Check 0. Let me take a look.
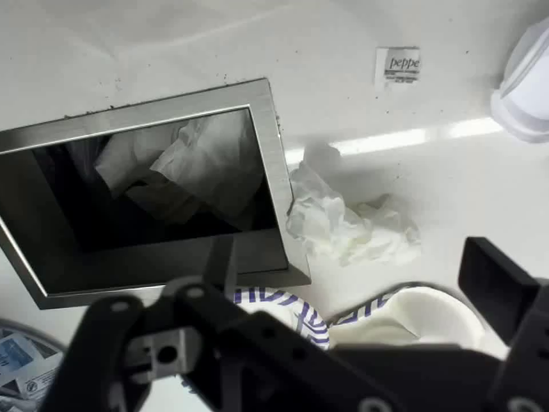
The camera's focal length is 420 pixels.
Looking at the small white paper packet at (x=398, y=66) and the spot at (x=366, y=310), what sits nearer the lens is the small white paper packet at (x=398, y=66).
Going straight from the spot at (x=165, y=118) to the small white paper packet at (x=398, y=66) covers 6.8 in.
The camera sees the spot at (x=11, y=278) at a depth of 16.7 in.
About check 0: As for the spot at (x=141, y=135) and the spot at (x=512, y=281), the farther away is the spot at (x=141, y=135).
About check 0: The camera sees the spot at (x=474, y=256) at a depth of 5.9 in.
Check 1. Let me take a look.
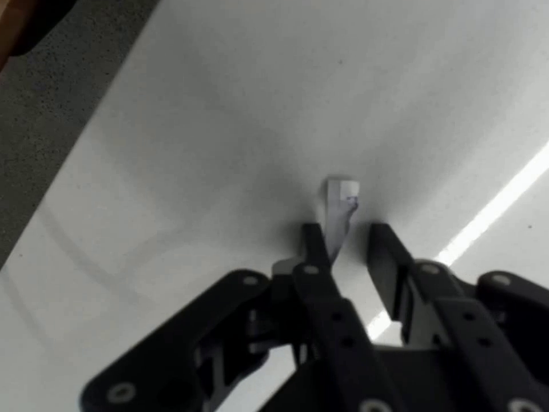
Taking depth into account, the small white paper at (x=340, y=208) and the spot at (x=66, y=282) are 4.8 in apart.
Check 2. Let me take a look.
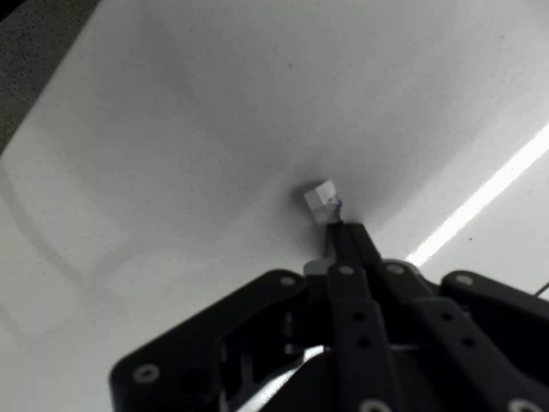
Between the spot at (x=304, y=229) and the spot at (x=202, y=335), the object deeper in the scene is the spot at (x=304, y=229).
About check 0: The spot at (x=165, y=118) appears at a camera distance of 12.5 in.
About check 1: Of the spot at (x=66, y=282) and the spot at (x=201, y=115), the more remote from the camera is the spot at (x=66, y=282).
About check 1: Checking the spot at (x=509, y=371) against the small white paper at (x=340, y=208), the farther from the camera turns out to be the small white paper at (x=340, y=208).
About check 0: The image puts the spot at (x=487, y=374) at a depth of 3.5 in.
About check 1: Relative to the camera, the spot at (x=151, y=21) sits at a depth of 5.9 in.
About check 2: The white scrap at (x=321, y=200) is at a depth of 6.4 in.
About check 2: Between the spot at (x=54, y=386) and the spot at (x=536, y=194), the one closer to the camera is the spot at (x=536, y=194).
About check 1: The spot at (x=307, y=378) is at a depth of 3.4 in.
